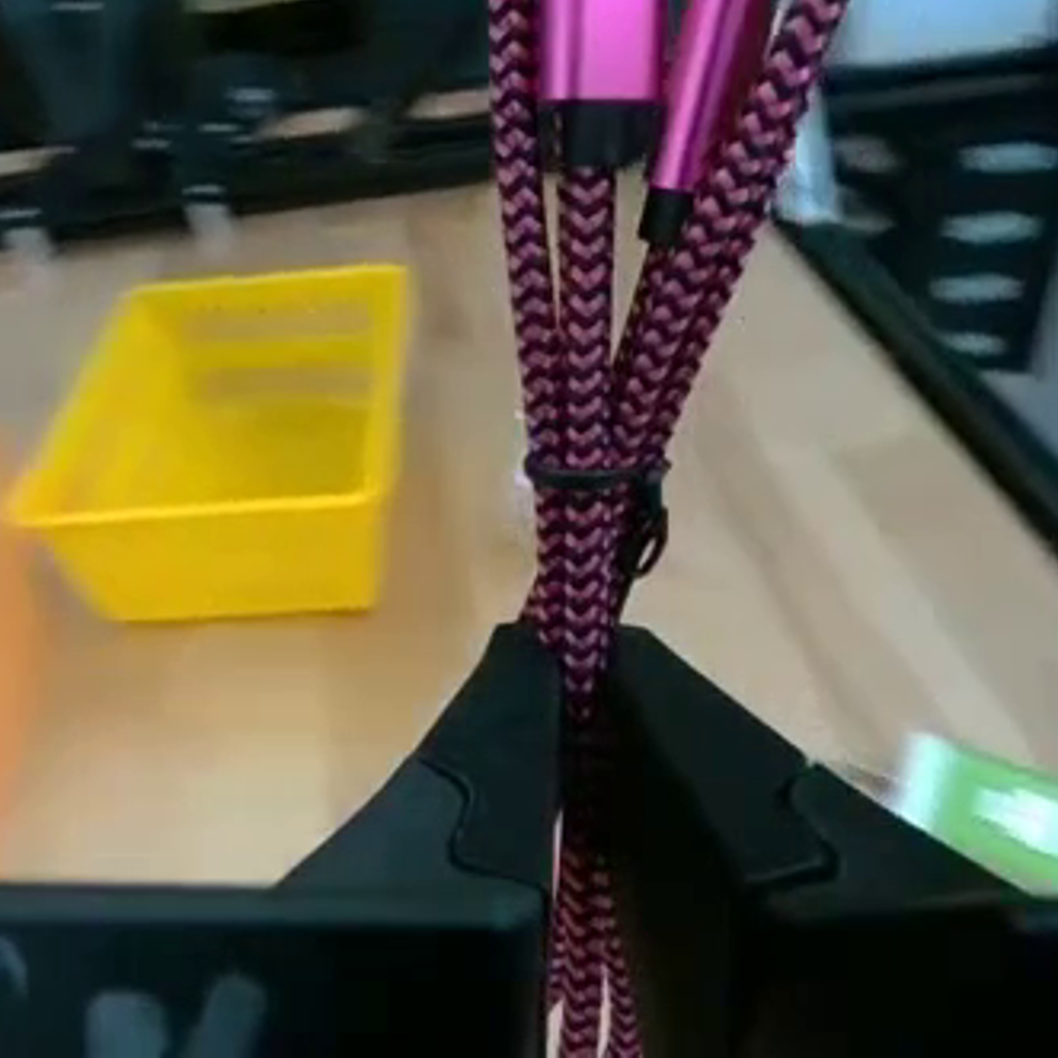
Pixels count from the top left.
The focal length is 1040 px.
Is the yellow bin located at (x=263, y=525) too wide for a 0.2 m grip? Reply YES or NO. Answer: NO
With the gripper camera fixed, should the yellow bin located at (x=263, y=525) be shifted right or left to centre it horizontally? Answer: right
